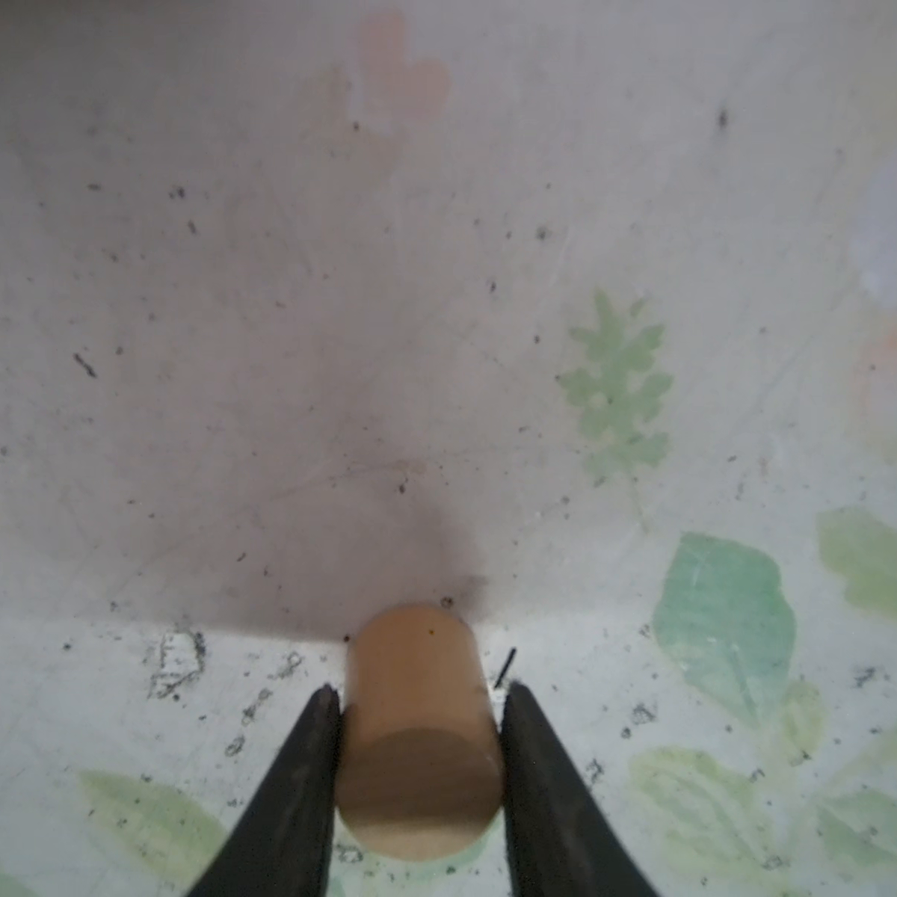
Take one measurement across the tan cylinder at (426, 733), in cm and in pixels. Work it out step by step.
True size ≈ 2.6 cm
Edge pixels: (344, 725), (498, 740)
Apparent size = √((498 − 344)² + (740 − 725)²) = 155 px
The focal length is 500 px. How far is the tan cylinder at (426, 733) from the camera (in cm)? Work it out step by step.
Distance = focal length × true size / apparent size = 500 × 2.6 / 155 = 8.4 cm
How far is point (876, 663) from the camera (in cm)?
12.1
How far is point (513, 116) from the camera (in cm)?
8.5
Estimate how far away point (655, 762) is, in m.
0.125
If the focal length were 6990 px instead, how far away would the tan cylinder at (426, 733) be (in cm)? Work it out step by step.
Distance = focal length × true size / apparent size = 6990 × 2.6 / 155 = 117.3 cm
